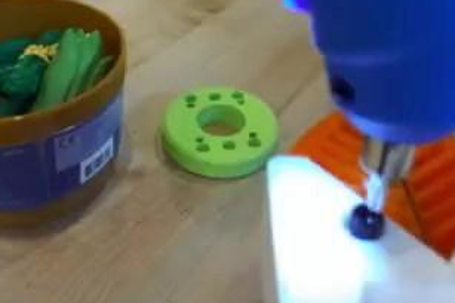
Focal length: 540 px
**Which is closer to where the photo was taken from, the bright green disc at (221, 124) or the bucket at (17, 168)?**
The bucket.

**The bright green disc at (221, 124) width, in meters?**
0.085 m.

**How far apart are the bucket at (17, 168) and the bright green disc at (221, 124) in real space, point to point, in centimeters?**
17.2 cm.

